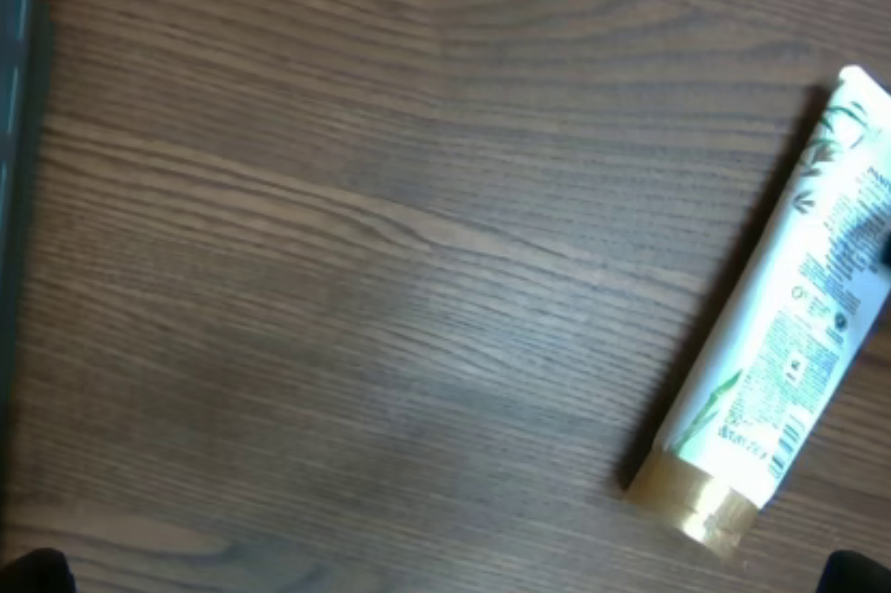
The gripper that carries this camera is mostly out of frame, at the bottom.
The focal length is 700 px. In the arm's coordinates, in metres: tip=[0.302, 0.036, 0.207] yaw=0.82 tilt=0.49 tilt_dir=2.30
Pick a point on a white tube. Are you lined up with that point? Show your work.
White tube: pixel (876, 175)
Spot straight below the gripper: (405, 434)
Error right in the picture ≈ 0.192 m
Error up in the picture ≈ 0.111 m
Picture right, in the arm's axes = (cos(yaw), sin(yaw)) = (cos(0.82), sin(0.82)) = (0.682, 0.731)
Picture up, in the arm's axes = (-sin(yaw), cos(yaw)) = (-0.731, 0.682)
Move = error right × picture right + error up × picture up = 0.192 × (0.682, 0.731) + 0.111 × (-0.731, 0.682) = (0.050, 0.216) m
New position = tip + move = (0.302, 0.036) + (0.050, 0.216) = (0.352, 0.252) m
Length of the move = √(0.050² + 0.216²) = 0.222 m
Lined up (within 0.02 m)? 0.222 ≥ 0.02, so no
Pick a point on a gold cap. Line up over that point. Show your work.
Gold cap: pixel (700, 505)
Spot straight below the gripper: (405, 434)
Error right in the picture ≈ 0.115 m
Error up in the picture ≈ -0.024 m
Picture right, in the arm's axes = (cos(yaw), sin(yaw)) = (cos(0.82), sin(0.82)) = (0.682, 0.731)
Picture up, in the arm's axes = (-sin(yaw), cos(yaw)) = (-0.731, 0.682)
Move = error right × picture right + error up × picture up = 0.115 × (0.682, 0.731) + (-0.024) × (-0.731, 0.682) = (0.096, 0.068) m
New position = tip + move = (0.302, 0.036) + (0.096, 0.068) = (0.398, 0.104) m
Length of the move = √(0.096² + 0.068²) = 0.118 m
Lined up before moving (within 0.02 m)? 0.118 ≥ 0.02, so no
